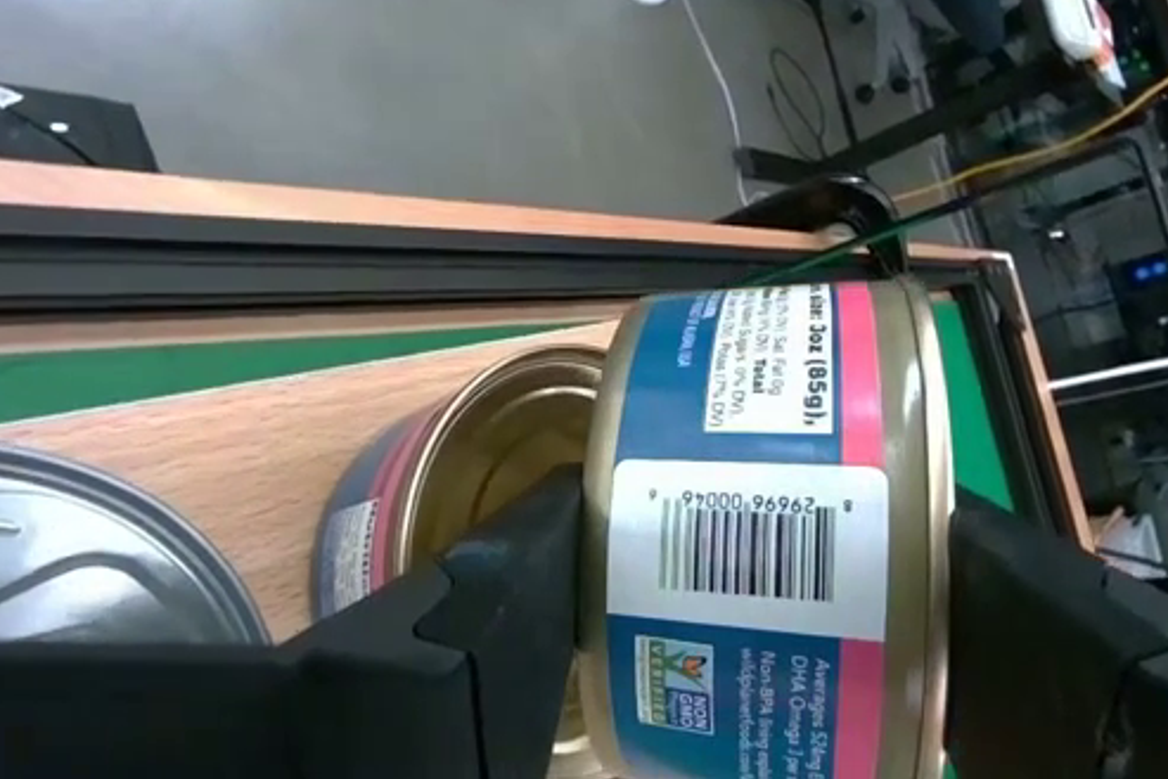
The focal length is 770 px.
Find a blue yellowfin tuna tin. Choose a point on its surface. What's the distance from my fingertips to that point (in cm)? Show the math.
Where the fingertips would meet: pixel (718, 499), depth: about 11.0 cm
Blue yellowfin tuna tin: pixel (764, 538), depth: about 8.7 cm
Ahead = object depth - fingertip depth = 8.7 - 11.0 = -2.3 cm
Right of the fingertips: about 0.3 cm
Down from the fingertips: about 0.1 cm
Total distance = sqrt(ahead^2 + right^2 + down^2) = sqrt((-2.3)^2 + 0.3^2 + 0.1^2) = 2.3 cm
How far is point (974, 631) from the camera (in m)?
0.074
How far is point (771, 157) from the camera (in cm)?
205.9
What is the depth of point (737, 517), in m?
0.088
